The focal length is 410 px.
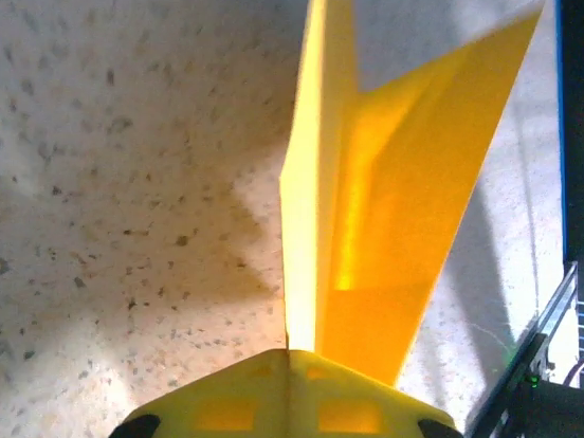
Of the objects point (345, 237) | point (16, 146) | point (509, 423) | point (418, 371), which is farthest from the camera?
point (509, 423)

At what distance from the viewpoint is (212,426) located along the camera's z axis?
0.231 feet

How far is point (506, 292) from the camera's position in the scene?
35.9 centimetres

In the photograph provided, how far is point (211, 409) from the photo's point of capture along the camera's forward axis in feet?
0.230

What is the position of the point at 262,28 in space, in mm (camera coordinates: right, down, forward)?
(-10, -67, 145)

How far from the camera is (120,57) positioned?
10.7cm

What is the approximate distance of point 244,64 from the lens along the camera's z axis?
139 millimetres

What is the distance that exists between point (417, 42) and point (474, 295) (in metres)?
0.180

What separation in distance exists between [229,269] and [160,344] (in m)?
0.032

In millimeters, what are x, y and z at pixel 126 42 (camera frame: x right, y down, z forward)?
(-44, -47, 109)

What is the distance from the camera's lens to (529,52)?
409mm

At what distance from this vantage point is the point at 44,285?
9.4 cm

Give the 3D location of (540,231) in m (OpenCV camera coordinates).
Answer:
(0.266, 0.013, 0.445)

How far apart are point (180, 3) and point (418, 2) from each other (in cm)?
16.5

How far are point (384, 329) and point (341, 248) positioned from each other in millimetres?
34

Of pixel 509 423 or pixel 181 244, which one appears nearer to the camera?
pixel 181 244

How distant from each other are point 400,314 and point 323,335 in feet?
0.099

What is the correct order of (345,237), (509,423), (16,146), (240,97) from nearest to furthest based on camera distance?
(16,146)
(240,97)
(345,237)
(509,423)

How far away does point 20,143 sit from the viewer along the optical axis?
9.1cm

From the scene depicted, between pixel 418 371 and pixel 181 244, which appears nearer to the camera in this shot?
pixel 181 244

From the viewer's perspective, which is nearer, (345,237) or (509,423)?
(345,237)

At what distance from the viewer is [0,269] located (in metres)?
0.088
